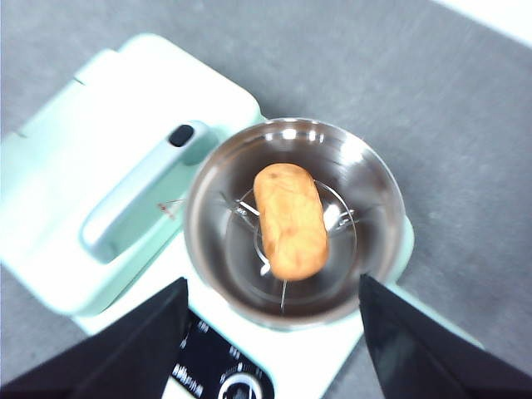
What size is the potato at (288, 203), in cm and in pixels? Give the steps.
Real span ≈ 8.8 cm
Endpoints: (281, 163), (301, 279)
Span in the image = √((301 − 281)² + (279 − 163)²) = 118 px
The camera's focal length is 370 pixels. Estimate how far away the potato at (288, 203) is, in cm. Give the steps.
Depth = focal length × real span ÷ span in the image = 370 × 8.8 ÷ 118 = 27.6 cm
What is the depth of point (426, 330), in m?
0.085
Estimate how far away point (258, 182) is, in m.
0.285
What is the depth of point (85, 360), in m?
0.075
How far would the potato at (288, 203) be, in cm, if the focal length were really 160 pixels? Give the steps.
Depth = focal length × real span ÷ span in the image = 160 × 8.8 ÷ 118 = 11.9 cm
